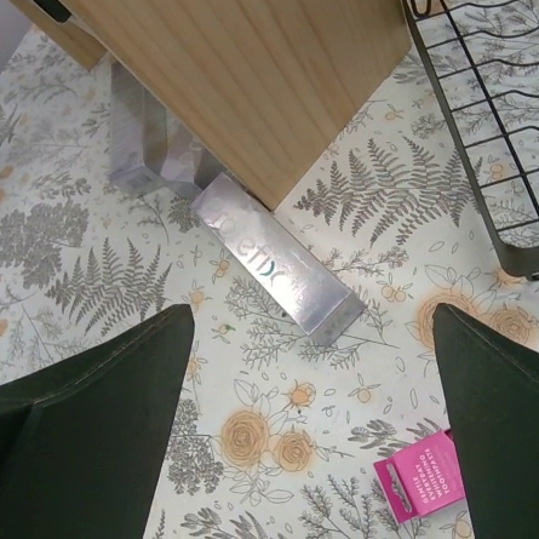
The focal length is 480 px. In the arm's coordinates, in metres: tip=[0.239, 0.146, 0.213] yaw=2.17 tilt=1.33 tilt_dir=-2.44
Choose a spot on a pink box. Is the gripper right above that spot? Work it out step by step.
Pink box: at (420, 479)
Spot straight below the gripper: (425, 400)
Gap right in the picture ≈ -0.001 m
Gap up in the picture ≈ -0.048 m
Picture right, in the arm's axes = (cos(yaw), sin(yaw)) = (cos(2.17), sin(2.17)) = (-0.564, 0.826)
Picture up, in the arm's axes = (-sin(yaw), cos(yaw)) = (-0.826, -0.564)
Move = gap right × picture right + gap up × picture up = -0.001 × (-0.564, 0.826) + (-0.048) × (-0.826, -0.564) = (0.040, 0.026) m
Target = tip + move = (0.239, 0.146) + (0.040, 0.026) = (0.279, 0.172) m
Length of the move = √(0.040² + 0.026²) = 0.048 m
Lined up (within 0.02 m)? 0.048 ≥ 0.02, so no
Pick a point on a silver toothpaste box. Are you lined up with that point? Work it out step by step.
Silver toothpaste box: at (324, 308)
Spot straight below the gripper: (425, 400)
Gap right in the picture ≈ -0.056 m
Gap up in the picture ≈ 0.059 m
Picture right, in the arm's axes = (cos(yaw), sin(yaw)) = (cos(2.17), sin(2.17)) = (-0.564, 0.826)
Picture up, in the arm's axes = (-sin(yaw), cos(yaw)) = (-0.826, -0.564)
Move = gap right × picture right + gap up × picture up = -0.056 × (-0.564, 0.826) + 0.059 × (-0.826, -0.564) = (-0.017, -0.080) m
Target = tip + move = (0.239, 0.146) + (-0.017, -0.080) = (0.222, 0.066) m
Length of the move = √((-0.017)² + (-0.080)²) = 0.082 m
Lined up (within 0.02 m)? 0.082 ≥ 0.02, so no
